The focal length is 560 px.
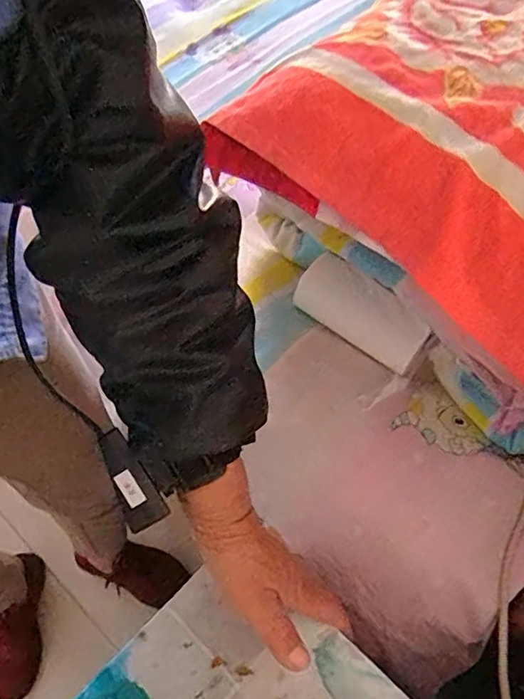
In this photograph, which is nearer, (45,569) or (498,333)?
(498,333)

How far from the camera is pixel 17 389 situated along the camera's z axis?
0.666 metres

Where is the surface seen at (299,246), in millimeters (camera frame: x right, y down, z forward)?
(46, -128, 697)

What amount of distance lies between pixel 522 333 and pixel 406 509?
9.73 inches

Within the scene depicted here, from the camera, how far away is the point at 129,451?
37.7 centimetres

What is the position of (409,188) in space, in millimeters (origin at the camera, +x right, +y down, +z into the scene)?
(106, -116, 404)

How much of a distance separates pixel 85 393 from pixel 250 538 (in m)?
0.384

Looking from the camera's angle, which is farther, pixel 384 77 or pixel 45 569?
pixel 45 569

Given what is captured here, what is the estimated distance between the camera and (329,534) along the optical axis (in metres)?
0.563

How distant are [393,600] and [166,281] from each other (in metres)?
0.395

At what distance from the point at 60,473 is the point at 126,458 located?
13.42 inches

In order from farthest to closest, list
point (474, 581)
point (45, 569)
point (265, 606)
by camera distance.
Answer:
point (45, 569), point (474, 581), point (265, 606)

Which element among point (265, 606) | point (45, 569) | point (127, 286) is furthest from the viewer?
point (45, 569)

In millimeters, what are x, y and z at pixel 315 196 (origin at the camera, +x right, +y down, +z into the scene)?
(41, -118, 432)

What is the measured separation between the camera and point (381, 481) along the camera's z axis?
571 millimetres

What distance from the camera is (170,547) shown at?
3.559 ft

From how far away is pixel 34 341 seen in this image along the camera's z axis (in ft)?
1.692

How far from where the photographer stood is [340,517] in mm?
566

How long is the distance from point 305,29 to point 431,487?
87.5 cm

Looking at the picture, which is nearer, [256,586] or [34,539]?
[256,586]

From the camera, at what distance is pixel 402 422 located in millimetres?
595

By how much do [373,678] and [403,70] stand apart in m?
0.457

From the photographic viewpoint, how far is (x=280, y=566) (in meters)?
0.381
